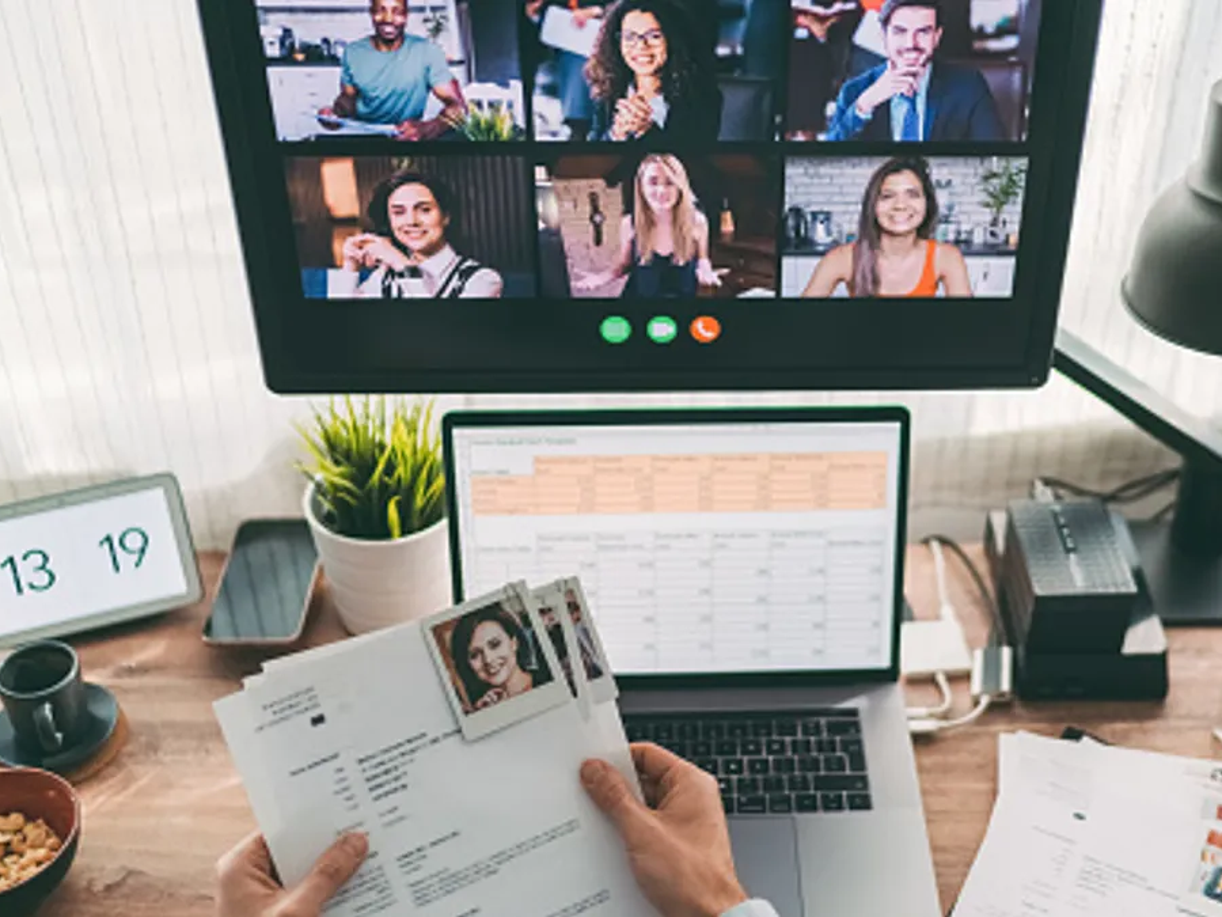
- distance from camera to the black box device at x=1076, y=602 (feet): 5.3
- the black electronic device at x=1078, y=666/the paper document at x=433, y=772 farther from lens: black electronic device
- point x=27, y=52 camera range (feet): 5.2
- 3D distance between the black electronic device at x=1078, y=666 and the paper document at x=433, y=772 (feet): 1.5
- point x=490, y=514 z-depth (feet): 5.2
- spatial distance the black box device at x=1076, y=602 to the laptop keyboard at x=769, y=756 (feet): 0.7
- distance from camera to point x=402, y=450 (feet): 5.4
